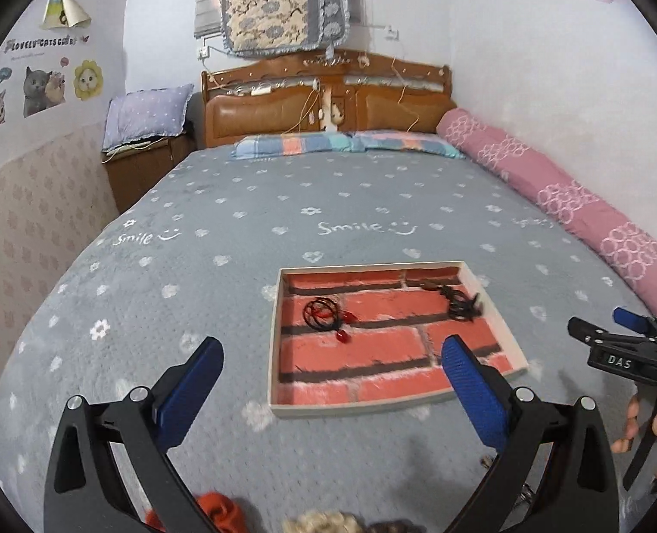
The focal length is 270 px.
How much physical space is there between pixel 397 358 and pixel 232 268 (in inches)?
13.59

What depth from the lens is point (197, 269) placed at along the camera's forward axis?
0.491 meters

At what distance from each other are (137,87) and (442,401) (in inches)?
97.41

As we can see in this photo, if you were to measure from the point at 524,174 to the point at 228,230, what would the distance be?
1.167m

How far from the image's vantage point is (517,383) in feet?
0.910

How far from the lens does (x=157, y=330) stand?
35.8cm

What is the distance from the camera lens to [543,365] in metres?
0.289

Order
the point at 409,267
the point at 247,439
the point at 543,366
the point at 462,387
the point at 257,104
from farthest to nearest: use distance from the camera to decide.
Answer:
the point at 257,104
the point at 409,267
the point at 543,366
the point at 247,439
the point at 462,387

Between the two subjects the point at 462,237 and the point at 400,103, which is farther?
the point at 400,103

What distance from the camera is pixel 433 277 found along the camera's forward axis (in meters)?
0.461

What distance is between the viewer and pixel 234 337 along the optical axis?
36.2cm

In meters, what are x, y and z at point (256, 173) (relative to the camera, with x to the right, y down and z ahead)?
(-0.294, -0.383, 1.021)

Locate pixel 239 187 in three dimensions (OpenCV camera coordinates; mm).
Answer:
(-314, -278, 879)

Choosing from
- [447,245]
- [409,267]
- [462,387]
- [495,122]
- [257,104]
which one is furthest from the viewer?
[257,104]

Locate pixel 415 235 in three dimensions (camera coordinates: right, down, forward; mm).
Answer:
(204, -72, 599)

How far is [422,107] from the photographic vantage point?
151.2cm

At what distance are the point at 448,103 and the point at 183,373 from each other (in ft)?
6.843

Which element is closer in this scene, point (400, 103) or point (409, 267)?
point (409, 267)

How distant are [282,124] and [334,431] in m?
1.685

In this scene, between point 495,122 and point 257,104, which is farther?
point 257,104

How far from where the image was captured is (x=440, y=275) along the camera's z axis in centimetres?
46.2

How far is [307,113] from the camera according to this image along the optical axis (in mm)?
1512

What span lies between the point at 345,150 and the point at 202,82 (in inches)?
46.78
